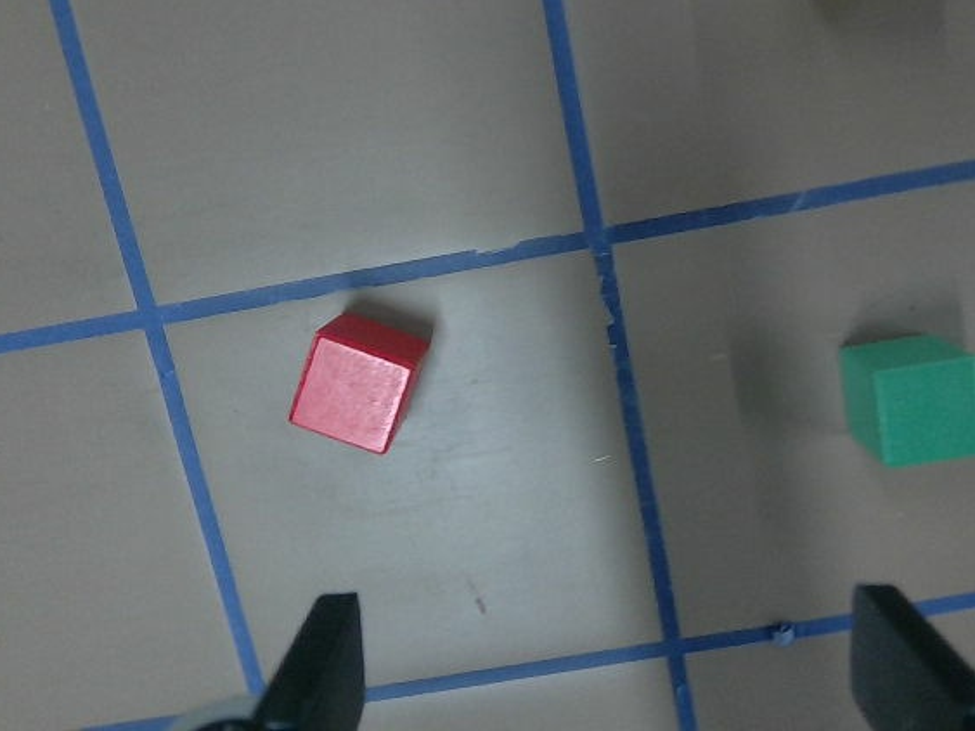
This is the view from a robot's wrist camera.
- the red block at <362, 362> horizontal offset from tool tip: 0.096m to the left
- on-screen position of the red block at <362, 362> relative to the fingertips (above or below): above
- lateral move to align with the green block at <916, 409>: 0.162m to the right
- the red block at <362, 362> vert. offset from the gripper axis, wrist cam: 0.012m up
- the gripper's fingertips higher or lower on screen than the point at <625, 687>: higher
